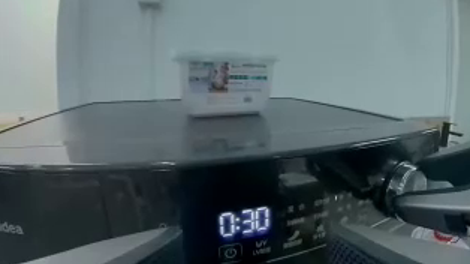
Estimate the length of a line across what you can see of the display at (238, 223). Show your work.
Actual size ~ 3.8 cm
Edge pixels: (219, 227), (270, 219)
Size in pixels = sqrt((270 - 219)**2 + (227 - 219)**2) = 52 px
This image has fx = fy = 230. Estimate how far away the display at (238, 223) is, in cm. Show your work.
Depth = focal length * actual size / size in pixels = 230 * 3.8 / 52 = 16.8 cm
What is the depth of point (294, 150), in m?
0.176
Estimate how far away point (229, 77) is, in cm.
32.6
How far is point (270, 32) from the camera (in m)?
0.958
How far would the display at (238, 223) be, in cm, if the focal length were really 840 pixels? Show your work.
Depth = focal length * actual size / size in pixels = 840 * 3.8 / 52 = 61.4 cm
